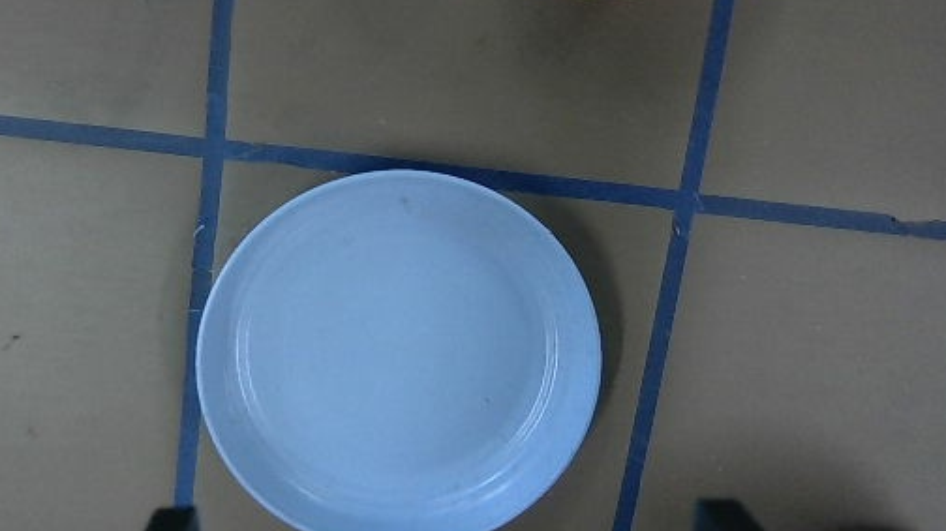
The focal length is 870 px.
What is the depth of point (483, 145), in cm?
43.6
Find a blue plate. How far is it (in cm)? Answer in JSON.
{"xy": [400, 355], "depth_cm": 45.5}
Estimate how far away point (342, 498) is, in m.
0.466
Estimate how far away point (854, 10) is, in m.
0.421
